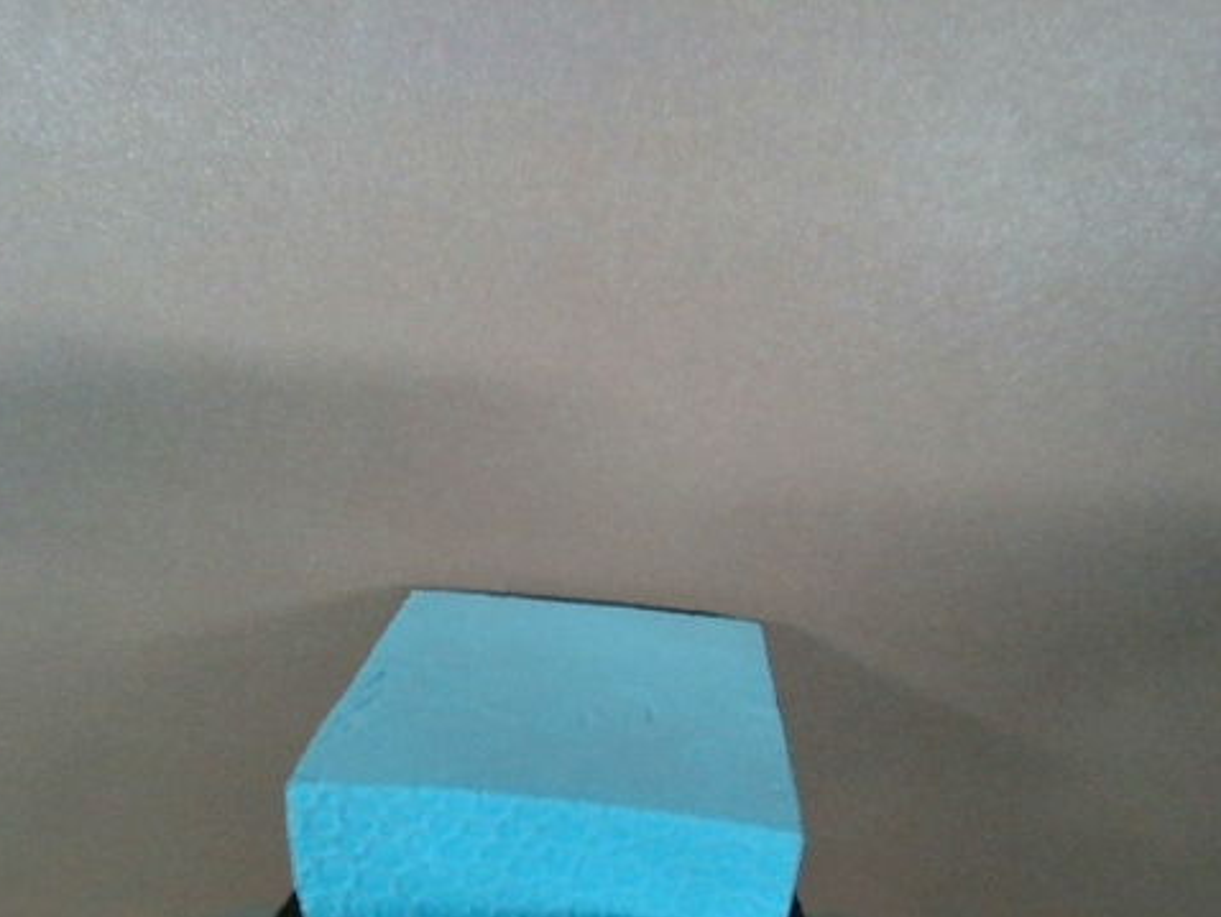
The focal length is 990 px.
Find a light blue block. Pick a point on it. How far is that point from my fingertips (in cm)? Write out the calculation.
Where the fingertips would meet: at (558, 893), depth ≈ 16.4 cm
Light blue block: at (547, 816), depth ≈ 11.4 cm
Forward = object depth - fingertip depth = 11.4 - 16.4 = -5.0 cm
Right of the fingertips ≈ 0.2 cm
Down from the fingertips ≈ -2.8 cm
Distance = sqrt(forward^2 + right^2 + down^2) = sqrt((-5.0)^2 + 0.2^2 + (-2.8)^2) = 5.7 cm
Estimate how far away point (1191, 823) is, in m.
0.177
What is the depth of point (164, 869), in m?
0.187
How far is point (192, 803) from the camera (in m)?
0.184
